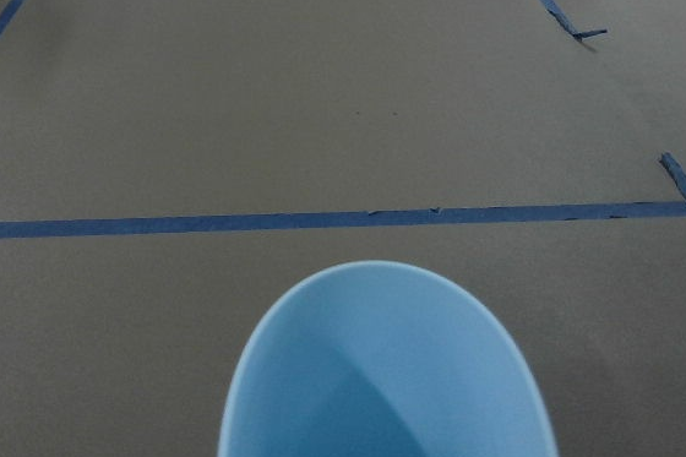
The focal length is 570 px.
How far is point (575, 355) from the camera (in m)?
0.22
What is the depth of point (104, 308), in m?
0.23
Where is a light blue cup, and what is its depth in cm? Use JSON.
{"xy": [376, 364], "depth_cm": 17.9}
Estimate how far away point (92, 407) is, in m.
0.20
